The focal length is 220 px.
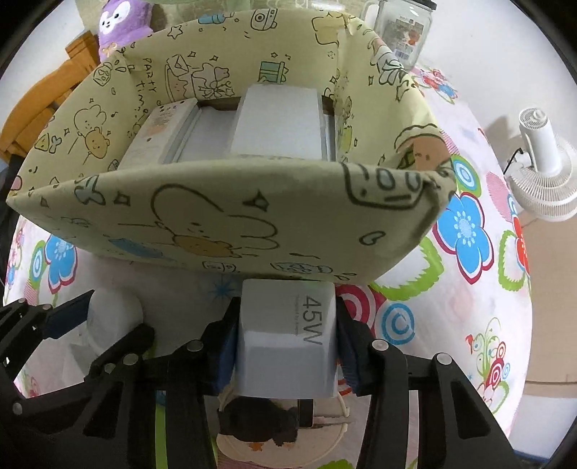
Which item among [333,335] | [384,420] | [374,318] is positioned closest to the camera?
[384,420]

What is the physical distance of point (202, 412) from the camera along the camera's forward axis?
0.047 m

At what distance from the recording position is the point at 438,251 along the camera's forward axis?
0.123 m

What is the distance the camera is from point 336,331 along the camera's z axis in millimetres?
92

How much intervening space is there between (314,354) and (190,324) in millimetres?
69

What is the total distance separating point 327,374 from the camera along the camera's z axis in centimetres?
7.8

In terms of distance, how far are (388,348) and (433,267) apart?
7.9 cm

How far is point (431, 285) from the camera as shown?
0.116 metres

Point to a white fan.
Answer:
(541, 166)

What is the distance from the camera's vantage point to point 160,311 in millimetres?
109

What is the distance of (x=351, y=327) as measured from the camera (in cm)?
8.6

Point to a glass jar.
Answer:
(403, 28)

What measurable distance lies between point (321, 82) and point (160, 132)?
11.0cm

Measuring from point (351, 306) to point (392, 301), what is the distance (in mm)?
26

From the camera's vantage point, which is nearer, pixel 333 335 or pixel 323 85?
pixel 333 335

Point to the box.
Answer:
(215, 201)

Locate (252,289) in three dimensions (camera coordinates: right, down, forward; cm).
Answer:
(-1.5, 1.9, 9.6)

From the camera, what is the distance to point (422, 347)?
105mm

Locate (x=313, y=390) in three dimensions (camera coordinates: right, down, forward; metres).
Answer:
(0.011, 0.057, 0.075)

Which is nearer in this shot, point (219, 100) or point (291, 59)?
point (291, 59)
